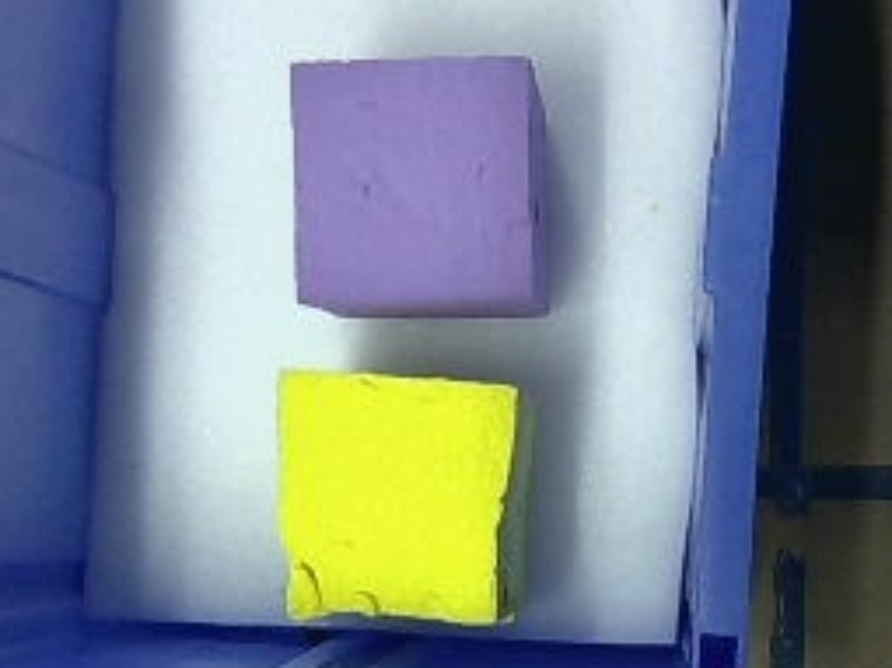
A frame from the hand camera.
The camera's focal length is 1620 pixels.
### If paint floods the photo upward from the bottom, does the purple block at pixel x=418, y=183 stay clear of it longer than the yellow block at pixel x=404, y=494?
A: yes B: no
A

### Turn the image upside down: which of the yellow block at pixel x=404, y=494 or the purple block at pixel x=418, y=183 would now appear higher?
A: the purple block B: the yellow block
B

